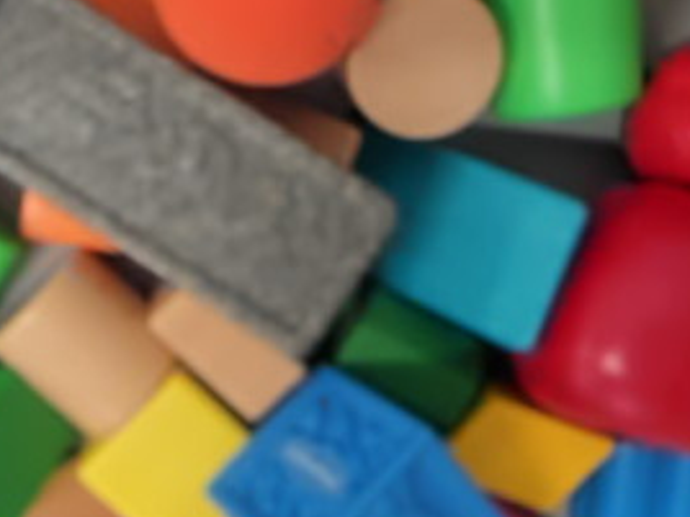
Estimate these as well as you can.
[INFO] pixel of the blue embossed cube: 361,510
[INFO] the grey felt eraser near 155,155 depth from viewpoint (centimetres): 34.5
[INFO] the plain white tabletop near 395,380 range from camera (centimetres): plain white tabletop not found
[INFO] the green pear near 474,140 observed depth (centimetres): not visible
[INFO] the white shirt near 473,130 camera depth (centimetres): white shirt not visible
